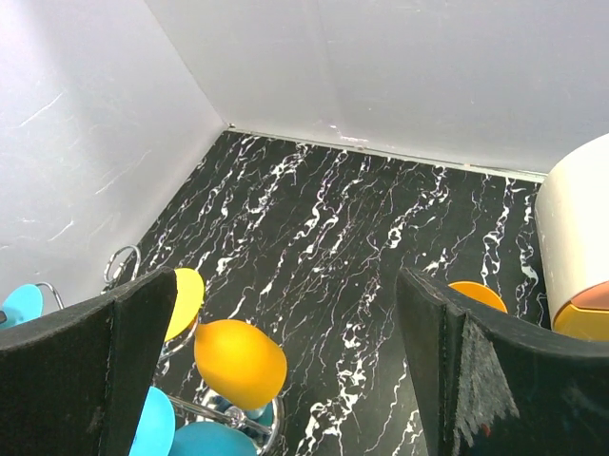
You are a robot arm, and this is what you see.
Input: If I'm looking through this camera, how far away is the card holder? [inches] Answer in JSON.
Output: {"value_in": null}
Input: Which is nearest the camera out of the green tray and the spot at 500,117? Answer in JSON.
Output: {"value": null}
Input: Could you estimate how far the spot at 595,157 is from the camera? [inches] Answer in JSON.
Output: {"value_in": 15.2}
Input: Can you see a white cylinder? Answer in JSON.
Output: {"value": true}
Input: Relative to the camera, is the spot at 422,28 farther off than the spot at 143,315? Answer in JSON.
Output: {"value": true}
